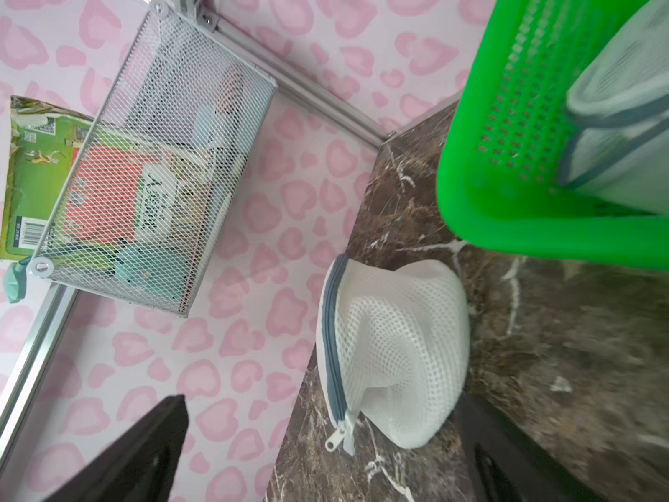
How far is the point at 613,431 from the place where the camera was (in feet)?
0.527

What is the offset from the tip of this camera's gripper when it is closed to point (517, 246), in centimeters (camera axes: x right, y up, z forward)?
(9.3, 5.3, 4.7)

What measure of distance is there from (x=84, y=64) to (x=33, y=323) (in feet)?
1.188

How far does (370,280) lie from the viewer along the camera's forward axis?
0.245 meters

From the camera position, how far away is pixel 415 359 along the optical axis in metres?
0.215

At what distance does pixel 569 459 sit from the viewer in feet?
0.563

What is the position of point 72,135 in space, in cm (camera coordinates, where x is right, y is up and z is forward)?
(-33.7, 13.9, 34.1)

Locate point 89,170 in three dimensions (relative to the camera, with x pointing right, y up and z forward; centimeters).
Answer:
(-31.8, 9.7, 34.5)

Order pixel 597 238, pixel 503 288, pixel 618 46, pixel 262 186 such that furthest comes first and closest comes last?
pixel 262 186 → pixel 503 288 → pixel 618 46 → pixel 597 238

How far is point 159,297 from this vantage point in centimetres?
35.1

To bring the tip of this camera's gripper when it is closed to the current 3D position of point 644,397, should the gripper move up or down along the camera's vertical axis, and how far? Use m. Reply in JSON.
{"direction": "down", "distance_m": 0.020}

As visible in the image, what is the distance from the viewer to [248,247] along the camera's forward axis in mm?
512

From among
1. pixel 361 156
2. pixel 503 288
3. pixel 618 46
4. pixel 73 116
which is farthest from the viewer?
pixel 361 156

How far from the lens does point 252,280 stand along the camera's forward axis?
0.516 meters

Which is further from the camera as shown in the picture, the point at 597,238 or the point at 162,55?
the point at 162,55

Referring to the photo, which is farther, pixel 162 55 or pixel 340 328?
pixel 162 55

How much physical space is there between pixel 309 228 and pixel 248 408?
33.7 centimetres

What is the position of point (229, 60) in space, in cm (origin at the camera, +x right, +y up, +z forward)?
(-15.2, 25.7, 39.7)

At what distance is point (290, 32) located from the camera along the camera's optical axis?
0.442m

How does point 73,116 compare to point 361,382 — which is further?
point 73,116

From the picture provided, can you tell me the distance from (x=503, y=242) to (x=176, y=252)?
0.374 m

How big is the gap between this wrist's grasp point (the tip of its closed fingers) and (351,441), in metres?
0.152

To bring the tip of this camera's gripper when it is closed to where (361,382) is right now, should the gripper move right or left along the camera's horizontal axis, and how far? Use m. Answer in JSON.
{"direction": "right", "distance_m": 0.025}

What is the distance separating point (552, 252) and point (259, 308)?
0.471m

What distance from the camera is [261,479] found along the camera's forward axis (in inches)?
20.54

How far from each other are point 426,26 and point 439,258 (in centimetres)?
27.0

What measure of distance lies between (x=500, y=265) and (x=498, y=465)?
8.14 inches
